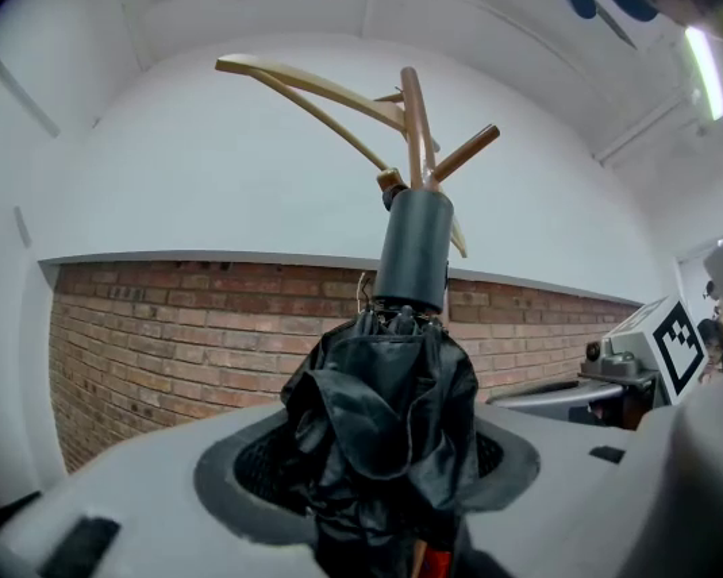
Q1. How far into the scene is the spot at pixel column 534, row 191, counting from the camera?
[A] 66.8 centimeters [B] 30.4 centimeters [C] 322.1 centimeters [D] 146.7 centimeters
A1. A

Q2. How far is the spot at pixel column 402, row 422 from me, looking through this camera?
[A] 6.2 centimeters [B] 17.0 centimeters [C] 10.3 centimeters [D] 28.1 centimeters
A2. A

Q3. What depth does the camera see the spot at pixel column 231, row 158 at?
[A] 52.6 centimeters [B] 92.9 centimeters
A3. A

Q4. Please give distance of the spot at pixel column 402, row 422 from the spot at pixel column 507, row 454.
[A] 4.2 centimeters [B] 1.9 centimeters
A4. A

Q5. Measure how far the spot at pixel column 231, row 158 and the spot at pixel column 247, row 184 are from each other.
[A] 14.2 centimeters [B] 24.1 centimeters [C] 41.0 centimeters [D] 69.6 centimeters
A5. A

